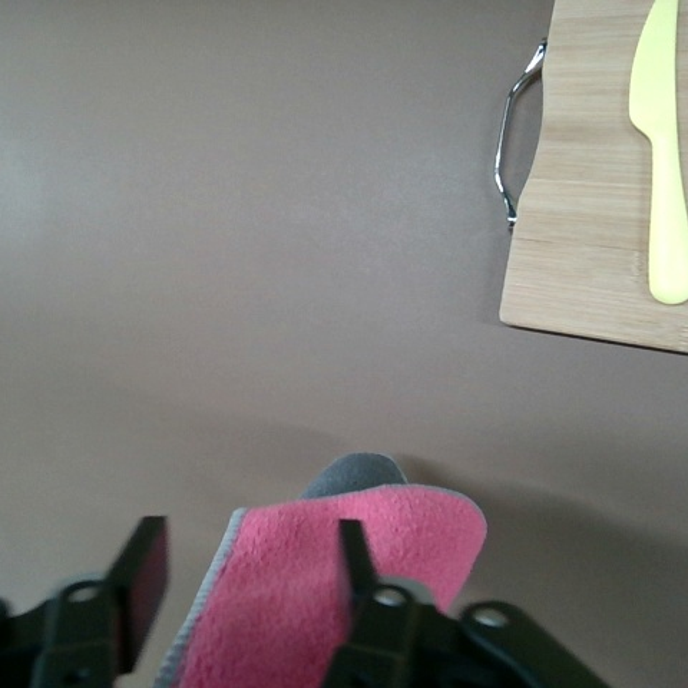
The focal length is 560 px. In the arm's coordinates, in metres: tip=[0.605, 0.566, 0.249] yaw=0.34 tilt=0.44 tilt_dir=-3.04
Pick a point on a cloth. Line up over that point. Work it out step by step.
Cloth: pixel (301, 601)
Going straight down, the gripper lands at: (267, 537)
Gap right in the image ≈ 0.017 m
Gap up in the image ≈ -0.012 m
Image right, in the arm's axes = (cos(yaw), sin(yaw)) = (cos(0.34), sin(0.34)) = (0.943, 0.333)
Image up, in the arm's axes = (-sin(yaw), cos(yaw)) = (-0.333, 0.943)
Move = gap right × image right + gap up × image up = 0.017 × (0.943, 0.333) + (-0.012) × (-0.333, 0.943) = (0.020, -0.006) m
New position = tip + move = (0.605, 0.566) + (0.020, -0.006) = (0.625, 0.560) m
Distance to move = √(0.020² + (-0.006)²) = 0.021 m
Lined up to begin with (within 0.02 m)? 0.021 ≥ 0.02, so no
